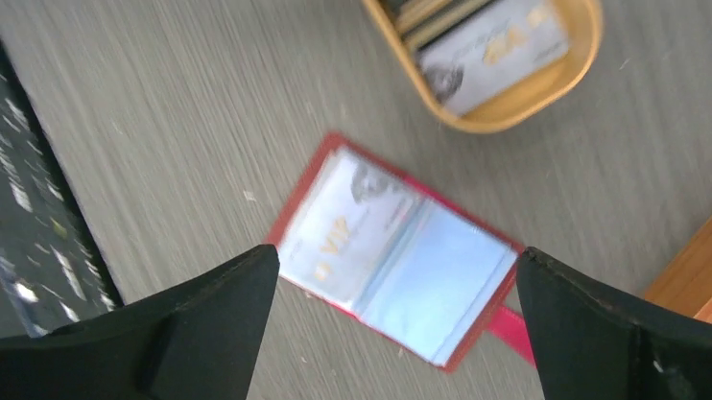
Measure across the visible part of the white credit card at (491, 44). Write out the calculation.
True size ≈ 4.7 cm
Edge pixels: (474, 14), (514, 83)
Size in pixels = √((514 - 474)² + (83 - 14)²) = 80 px
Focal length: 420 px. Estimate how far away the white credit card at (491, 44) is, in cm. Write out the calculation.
Distance = focal length × true size / size in pixels = 420 × 4.7 / 80 = 24.7 cm
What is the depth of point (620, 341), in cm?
7.9
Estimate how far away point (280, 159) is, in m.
0.28
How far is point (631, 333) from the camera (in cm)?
7.5
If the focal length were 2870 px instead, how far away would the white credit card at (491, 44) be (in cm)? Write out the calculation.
Distance = focal length × true size / size in pixels = 2870 × 4.7 / 80 = 168.6 cm
